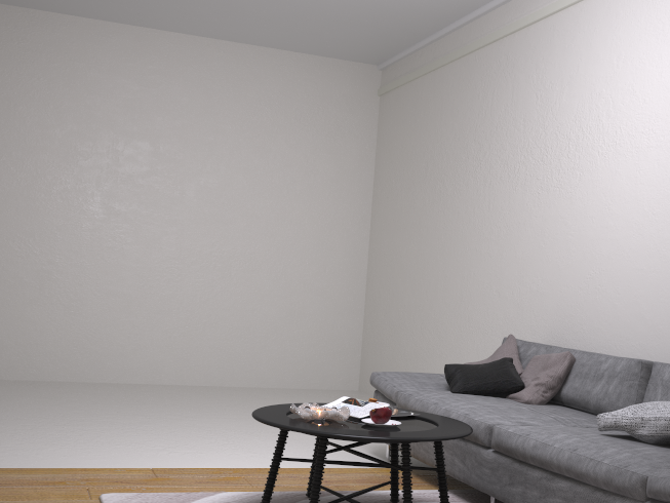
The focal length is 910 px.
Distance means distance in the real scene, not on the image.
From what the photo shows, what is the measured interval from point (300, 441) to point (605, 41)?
3109 mm

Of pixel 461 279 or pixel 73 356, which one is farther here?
pixel 73 356

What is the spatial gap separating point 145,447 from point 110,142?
373 centimetres

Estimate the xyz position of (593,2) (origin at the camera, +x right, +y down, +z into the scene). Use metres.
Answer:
(1.60, -1.53, 5.66)

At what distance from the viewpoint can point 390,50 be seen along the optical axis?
8458 mm

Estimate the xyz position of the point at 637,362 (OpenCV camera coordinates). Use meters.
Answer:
(1.48, 0.54, 4.39)

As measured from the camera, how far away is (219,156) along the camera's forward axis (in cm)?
852

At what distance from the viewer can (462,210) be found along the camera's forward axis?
7115 mm

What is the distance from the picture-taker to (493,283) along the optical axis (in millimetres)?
6545

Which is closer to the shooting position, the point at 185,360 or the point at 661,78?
the point at 661,78

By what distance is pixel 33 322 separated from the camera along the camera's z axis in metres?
7.97

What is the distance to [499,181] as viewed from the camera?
6.59m

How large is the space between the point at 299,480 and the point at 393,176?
175 inches

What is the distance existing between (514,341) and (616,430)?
64.3 inches

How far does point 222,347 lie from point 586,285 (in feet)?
13.3

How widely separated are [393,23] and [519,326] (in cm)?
290

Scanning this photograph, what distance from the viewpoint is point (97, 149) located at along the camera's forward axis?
8.17 meters

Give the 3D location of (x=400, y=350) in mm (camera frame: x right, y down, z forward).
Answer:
(583, 880, 8025)

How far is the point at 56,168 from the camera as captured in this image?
8.05 m

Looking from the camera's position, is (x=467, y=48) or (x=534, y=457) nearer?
(x=534, y=457)

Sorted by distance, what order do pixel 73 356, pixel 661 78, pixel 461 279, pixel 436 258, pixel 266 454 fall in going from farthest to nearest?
pixel 73 356, pixel 436 258, pixel 461 279, pixel 266 454, pixel 661 78

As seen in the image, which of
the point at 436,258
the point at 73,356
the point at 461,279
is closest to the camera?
the point at 461,279

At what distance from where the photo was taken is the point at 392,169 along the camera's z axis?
28.1 ft
